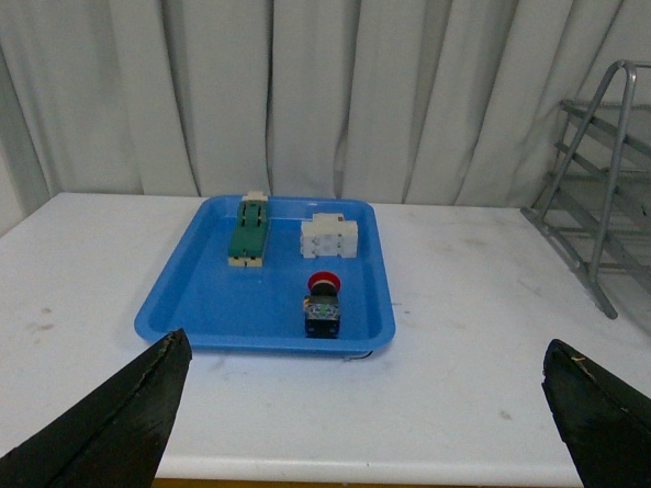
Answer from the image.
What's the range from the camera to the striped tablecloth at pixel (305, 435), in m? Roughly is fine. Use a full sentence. I'd need a view that shows the striped tablecloth, and this one doesn't.
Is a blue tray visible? yes
